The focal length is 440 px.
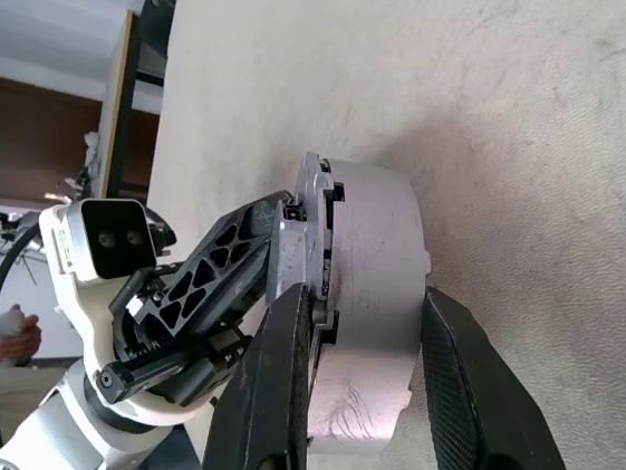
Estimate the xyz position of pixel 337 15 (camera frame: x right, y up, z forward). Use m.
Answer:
(0.012, 0.108, 0.215)

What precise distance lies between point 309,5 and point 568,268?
20.9 cm

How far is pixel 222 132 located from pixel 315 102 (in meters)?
0.16

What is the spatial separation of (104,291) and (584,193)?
190 mm

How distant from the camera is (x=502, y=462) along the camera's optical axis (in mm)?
60

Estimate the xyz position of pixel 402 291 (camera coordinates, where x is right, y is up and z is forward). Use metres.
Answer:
(0.020, -0.013, 0.097)

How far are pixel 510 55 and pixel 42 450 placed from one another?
24.8 cm

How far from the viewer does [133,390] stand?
0.15m

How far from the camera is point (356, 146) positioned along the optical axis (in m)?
0.19

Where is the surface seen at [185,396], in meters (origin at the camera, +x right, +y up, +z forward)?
(-0.049, -0.063, 0.171)

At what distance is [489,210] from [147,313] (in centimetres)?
13.0

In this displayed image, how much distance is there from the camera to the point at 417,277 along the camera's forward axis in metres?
0.10

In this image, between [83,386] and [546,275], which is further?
[83,386]

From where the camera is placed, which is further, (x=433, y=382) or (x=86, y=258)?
(x=86, y=258)

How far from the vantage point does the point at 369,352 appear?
96mm

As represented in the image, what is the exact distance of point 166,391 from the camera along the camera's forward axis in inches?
6.73

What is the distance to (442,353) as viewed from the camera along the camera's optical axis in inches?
3.18

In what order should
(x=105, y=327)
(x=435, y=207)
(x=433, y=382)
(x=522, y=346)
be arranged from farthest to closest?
(x=105, y=327) → (x=435, y=207) → (x=522, y=346) → (x=433, y=382)

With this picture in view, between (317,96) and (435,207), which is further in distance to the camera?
(317,96)

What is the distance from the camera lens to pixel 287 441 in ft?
0.20

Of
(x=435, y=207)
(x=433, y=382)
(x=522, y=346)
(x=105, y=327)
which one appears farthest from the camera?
(x=105, y=327)

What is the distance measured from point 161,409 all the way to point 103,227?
0.286 ft

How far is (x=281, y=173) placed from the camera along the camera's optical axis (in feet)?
0.83
